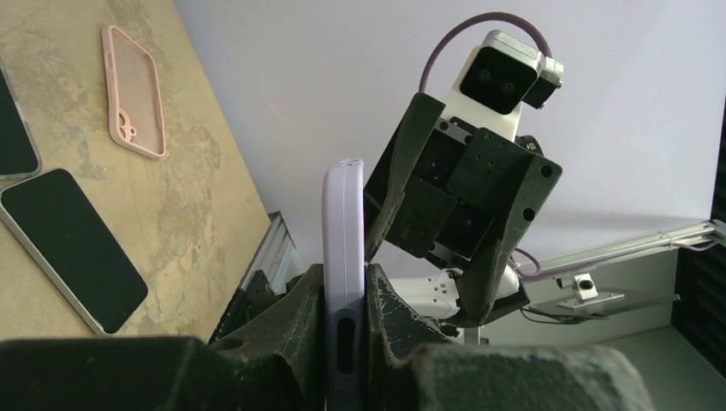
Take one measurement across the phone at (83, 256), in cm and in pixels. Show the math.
Actual span ≈ 14.2 cm
Edge pixels: (23, 181), (130, 313)
Span in the image = √((130 - 23)² + (313 - 181)²) = 170 px
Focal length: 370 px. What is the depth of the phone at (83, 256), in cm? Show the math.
Depth = focal length × actual span / span in the image = 370 × 14.2 / 170 = 30.9 cm
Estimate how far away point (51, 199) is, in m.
0.303
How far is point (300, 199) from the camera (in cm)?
79.7
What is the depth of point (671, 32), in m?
0.640
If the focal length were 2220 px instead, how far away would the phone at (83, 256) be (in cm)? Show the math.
Depth = focal length × actual span / span in the image = 2220 × 14.2 / 170 = 185.4 cm
